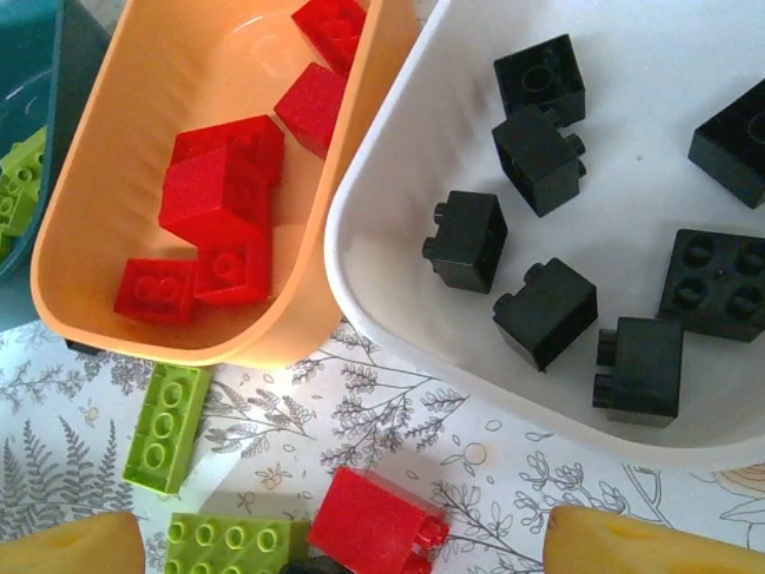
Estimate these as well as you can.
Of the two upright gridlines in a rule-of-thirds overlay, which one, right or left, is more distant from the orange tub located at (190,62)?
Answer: Right
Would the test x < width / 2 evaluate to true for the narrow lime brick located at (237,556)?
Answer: Yes
